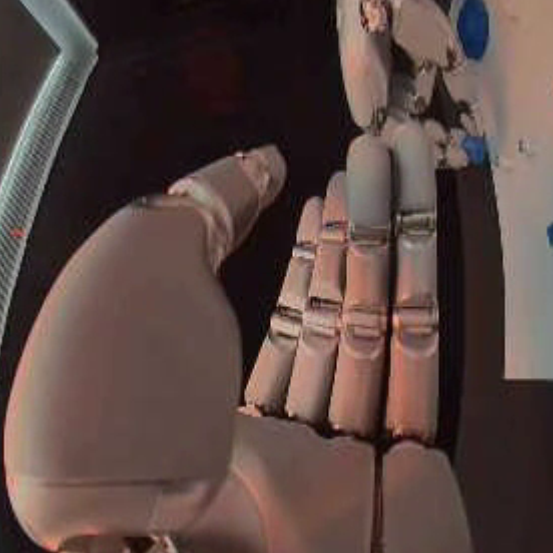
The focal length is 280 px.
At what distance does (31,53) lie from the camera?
825mm

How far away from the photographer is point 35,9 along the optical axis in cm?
77.6

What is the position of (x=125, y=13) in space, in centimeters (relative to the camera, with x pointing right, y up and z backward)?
(-84.9, 126.1, -112.1)

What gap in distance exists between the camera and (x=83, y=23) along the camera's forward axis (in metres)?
1.040

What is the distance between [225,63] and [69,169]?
0.780m

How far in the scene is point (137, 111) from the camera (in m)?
0.913

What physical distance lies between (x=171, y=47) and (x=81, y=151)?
568 mm

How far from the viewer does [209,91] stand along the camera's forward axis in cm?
84.3

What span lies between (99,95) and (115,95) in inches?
5.83

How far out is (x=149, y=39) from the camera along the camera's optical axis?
3.512 ft

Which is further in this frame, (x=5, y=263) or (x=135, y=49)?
(x=135, y=49)

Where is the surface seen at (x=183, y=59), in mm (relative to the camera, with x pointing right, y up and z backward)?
(-368, 733, -937)

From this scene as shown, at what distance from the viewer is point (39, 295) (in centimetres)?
75.9

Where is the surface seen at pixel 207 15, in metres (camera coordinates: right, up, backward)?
(-0.287, 0.981, -0.999)

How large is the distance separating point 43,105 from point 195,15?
0.874 m

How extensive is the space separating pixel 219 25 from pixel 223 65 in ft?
0.867

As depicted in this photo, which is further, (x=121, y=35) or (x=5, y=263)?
(x=121, y=35)

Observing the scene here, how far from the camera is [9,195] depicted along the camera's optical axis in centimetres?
78.3

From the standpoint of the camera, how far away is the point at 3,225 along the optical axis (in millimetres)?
759

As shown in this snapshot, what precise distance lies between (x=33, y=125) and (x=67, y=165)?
1.009 feet
